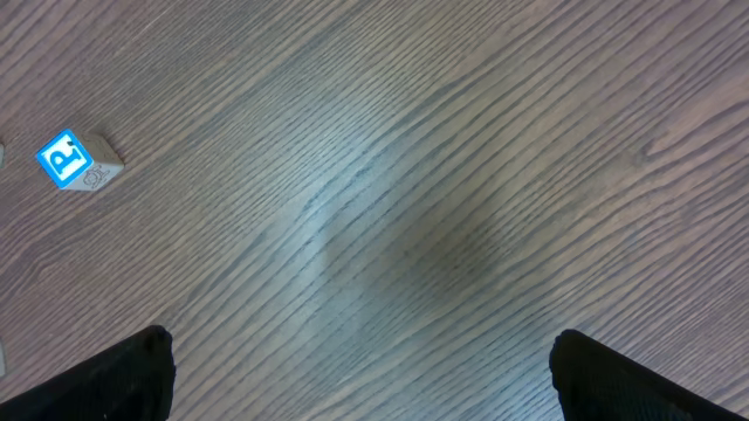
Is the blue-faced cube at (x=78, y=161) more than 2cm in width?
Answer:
yes
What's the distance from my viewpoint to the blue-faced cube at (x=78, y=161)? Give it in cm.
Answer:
24.9
